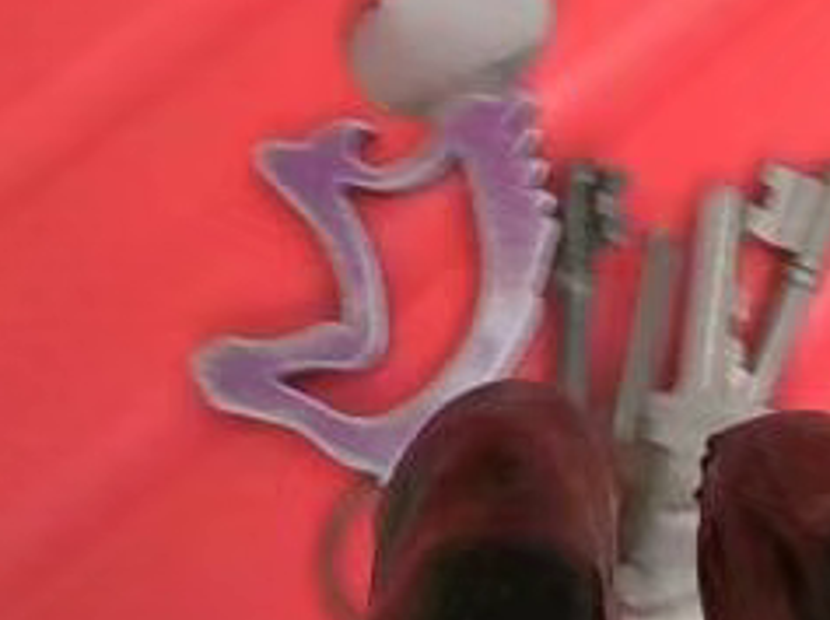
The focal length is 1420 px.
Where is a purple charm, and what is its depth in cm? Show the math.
Position in the image: (485, 138)
Endpoints: (329, 455), (426, 144)
Span in the image = √((426 − 329)² + (455 − 144)²) = 326 px
Real span ≈ 4.7 cm
Distance from the camera = focal length × real span ÷ span in the image = 1420 × 4.7 ÷ 326 = 20.5 cm
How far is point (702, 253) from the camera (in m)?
0.203
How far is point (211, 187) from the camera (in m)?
0.210
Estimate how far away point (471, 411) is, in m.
0.091
